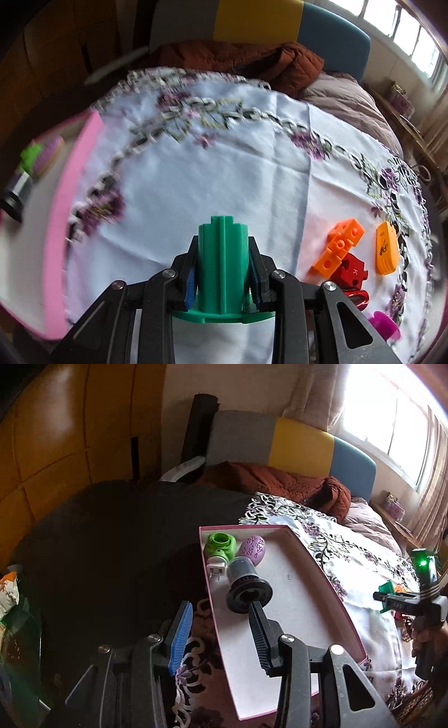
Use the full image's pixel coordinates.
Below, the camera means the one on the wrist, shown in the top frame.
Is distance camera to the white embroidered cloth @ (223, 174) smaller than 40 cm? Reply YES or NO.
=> YES
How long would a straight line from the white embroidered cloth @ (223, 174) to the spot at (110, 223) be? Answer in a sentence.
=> The distance is about 12.7 cm.
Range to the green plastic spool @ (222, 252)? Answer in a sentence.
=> It's 8.5 cm away.
